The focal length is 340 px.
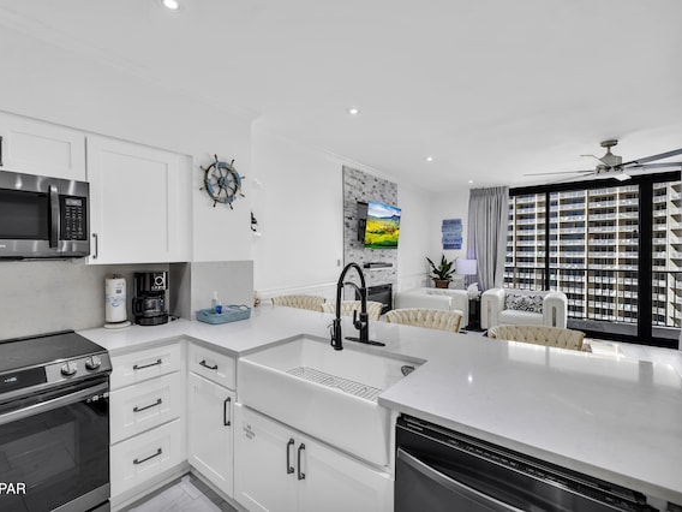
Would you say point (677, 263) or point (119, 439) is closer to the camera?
point (119, 439)

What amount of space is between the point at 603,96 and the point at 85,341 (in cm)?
382

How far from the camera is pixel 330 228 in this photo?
169 inches

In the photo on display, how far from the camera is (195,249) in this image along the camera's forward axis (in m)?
2.41

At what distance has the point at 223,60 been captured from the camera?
2.04 m

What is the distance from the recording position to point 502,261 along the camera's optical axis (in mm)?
6299

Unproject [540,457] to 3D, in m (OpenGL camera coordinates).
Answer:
(0.50, -0.50, -0.89)

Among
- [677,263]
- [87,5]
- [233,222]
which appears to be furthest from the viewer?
[677,263]

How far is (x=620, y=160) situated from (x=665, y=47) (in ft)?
7.35

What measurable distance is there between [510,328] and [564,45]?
1.64m

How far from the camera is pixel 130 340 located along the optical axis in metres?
1.84

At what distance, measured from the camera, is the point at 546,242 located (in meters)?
6.31

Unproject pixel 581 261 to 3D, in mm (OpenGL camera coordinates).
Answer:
(4128, -93, -6161)

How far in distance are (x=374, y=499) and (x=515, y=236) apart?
6351mm

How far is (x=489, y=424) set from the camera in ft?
3.27

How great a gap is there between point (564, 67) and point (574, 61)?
0.07 meters

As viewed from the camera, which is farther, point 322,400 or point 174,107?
point 174,107

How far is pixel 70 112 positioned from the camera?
178 centimetres

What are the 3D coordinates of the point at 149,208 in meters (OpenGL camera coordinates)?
(-1.23, 0.30, -2.15)

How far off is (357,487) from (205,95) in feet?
8.27

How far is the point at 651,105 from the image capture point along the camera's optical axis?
284cm

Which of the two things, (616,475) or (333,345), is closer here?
(616,475)

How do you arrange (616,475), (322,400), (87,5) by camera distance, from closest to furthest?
(616,475) < (322,400) < (87,5)
